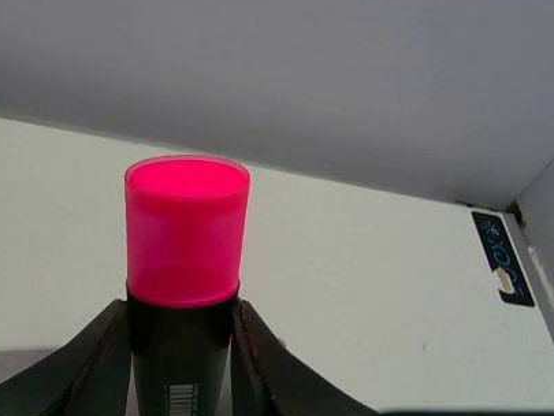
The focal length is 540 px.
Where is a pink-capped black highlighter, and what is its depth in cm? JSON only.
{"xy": [183, 199], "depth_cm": 10.4}
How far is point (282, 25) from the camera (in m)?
0.455
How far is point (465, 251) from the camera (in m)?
0.507
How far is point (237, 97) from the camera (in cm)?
51.3
